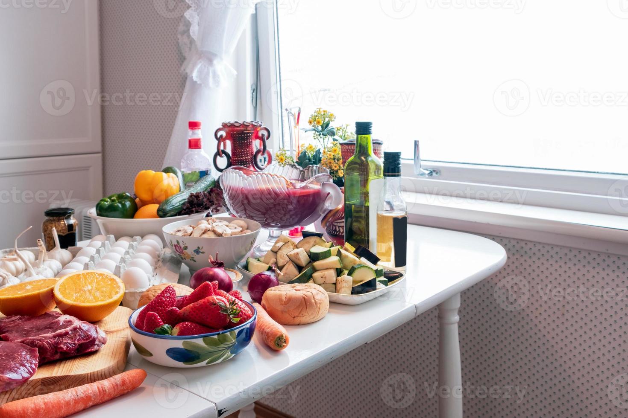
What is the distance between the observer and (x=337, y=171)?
1251mm

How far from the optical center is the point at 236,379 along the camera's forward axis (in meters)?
0.64

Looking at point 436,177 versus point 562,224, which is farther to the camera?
point 436,177

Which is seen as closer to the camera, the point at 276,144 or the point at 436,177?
the point at 436,177

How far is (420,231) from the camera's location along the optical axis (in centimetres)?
140

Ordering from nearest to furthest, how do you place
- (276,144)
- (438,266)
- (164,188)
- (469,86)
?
(438,266), (164,188), (469,86), (276,144)

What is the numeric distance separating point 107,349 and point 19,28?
1.90 m

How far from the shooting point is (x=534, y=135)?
144 centimetres

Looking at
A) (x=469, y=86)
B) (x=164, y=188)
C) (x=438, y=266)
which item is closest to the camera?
(x=438, y=266)

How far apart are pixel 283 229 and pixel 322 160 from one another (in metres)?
0.20

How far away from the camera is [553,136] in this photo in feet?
4.64

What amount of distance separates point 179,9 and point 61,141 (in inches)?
30.1

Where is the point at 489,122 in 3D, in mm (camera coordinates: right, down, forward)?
(491, -242, 1509)

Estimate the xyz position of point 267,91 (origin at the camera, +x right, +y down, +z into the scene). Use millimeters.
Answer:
(-177, -444, 2039)

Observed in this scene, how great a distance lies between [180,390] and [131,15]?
2.01 m

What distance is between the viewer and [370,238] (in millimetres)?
1051

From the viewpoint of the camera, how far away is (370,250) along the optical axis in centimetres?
105

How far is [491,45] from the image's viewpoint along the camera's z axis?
4.82 ft

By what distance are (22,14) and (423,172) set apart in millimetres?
1675

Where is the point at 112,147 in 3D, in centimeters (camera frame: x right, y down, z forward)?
(-90, -28, 243)

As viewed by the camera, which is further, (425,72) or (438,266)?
(425,72)

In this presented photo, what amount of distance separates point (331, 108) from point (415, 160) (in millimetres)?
430

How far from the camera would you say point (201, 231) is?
3.27 ft
